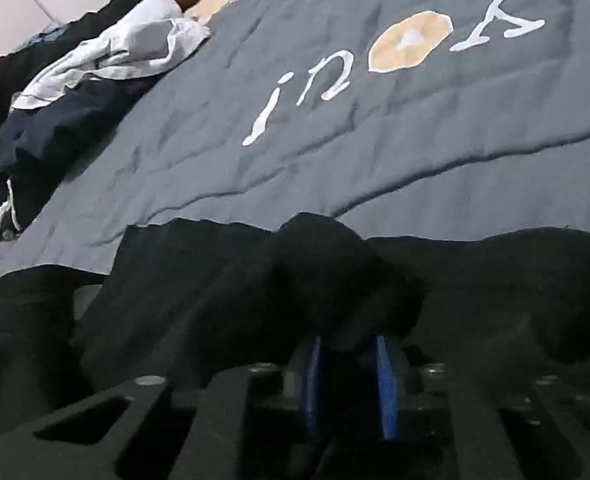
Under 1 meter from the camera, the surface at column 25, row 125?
yep
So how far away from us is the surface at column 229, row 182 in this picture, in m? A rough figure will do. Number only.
0.30
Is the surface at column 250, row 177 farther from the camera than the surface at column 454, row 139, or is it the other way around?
surface at column 250, row 177
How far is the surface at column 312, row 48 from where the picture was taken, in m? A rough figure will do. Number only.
0.36
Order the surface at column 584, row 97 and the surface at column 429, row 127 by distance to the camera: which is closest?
surface at column 584, row 97
